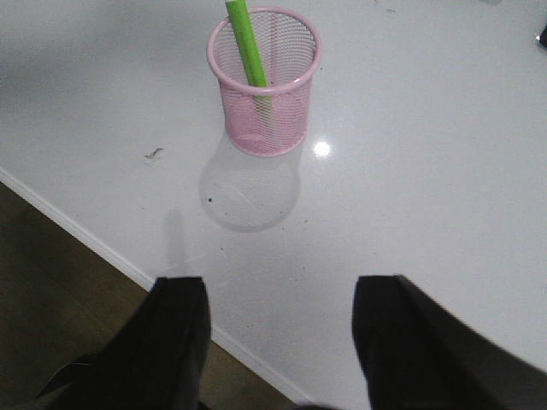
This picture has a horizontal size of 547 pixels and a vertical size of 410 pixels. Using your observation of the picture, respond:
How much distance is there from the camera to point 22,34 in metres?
0.475

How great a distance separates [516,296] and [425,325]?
307mm

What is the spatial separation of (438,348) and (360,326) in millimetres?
28

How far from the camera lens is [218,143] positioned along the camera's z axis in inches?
16.11

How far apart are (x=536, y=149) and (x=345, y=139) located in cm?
17.9

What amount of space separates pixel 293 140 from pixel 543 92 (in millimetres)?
266

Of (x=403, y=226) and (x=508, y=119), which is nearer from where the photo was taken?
(x=403, y=226)

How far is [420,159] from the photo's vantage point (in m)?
0.399

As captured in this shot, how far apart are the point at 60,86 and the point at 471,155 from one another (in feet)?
1.369

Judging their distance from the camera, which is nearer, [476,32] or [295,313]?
[295,313]

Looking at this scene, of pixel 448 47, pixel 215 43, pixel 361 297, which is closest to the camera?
pixel 361 297

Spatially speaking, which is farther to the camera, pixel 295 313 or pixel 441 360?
pixel 295 313

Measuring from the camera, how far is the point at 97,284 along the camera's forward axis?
1072 mm

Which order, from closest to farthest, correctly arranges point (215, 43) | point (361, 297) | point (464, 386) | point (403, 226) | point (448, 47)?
point (464, 386) < point (361, 297) < point (215, 43) < point (403, 226) < point (448, 47)

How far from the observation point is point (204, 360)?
10.8 cm

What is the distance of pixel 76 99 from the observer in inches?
17.08

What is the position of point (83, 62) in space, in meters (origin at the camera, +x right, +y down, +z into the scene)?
(-0.201, -0.142, 0.456)

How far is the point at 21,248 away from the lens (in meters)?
1.118

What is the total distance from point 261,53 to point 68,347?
0.920 m

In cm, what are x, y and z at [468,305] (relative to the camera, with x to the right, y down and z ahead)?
(15.8, 8.8, 33.8)

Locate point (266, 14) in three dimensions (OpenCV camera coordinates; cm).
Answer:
(-0.4, -15.0, 35.1)

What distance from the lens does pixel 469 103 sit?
42.7 centimetres

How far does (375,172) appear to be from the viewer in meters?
0.393
